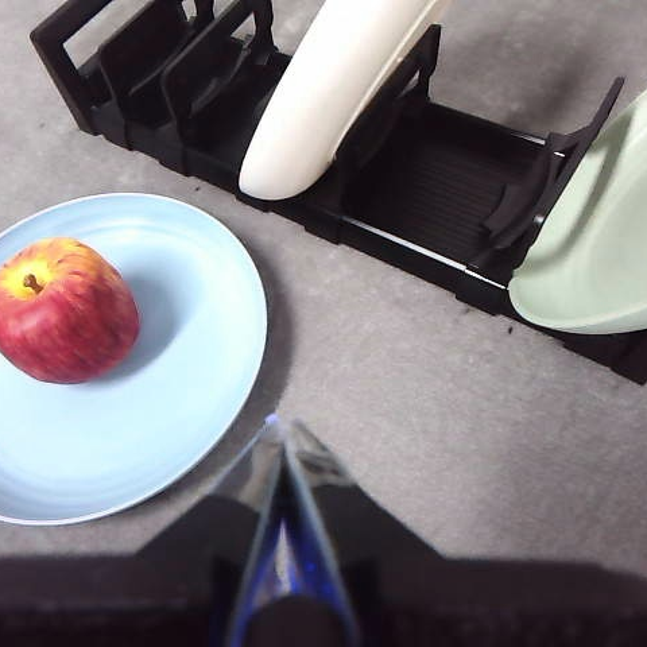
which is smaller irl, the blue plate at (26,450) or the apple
The apple
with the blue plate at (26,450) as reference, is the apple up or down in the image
Up
